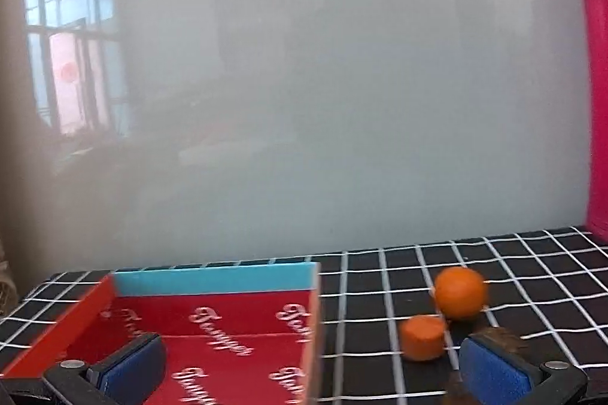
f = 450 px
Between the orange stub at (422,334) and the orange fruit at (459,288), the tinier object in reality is the orange stub.
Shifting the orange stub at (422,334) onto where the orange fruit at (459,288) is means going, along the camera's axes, 34 mm right, 25 mm up and 29 mm forward.
